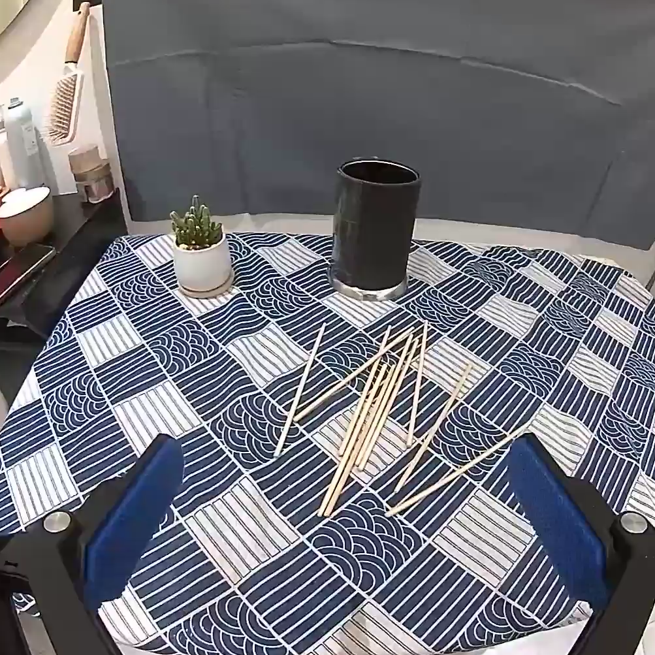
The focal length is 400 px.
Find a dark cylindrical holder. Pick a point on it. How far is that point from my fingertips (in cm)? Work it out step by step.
Where the fingertips would meet: pixel (342, 430), depth ≈ 13.1 cm
Dark cylindrical holder: pixel (377, 226), depth ≈ 47.2 cm
Forward = object depth - fingertip depth = 47.2 - 13.1 = 34.1 cm
Right of the fingertips ≈ 4.1 cm
Down from the fingertips ≈ -15.4 cm
Distance = √(forward² + right² + down²) = √(34.1² + 4.1² + (-15.4)²) = 37.6 cm
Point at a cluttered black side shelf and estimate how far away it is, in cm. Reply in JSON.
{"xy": [68, 273], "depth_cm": 49.7}
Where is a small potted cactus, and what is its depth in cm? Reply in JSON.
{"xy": [199, 249], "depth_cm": 48.3}
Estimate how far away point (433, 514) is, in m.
0.315
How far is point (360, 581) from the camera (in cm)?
26.6
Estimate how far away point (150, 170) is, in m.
0.617
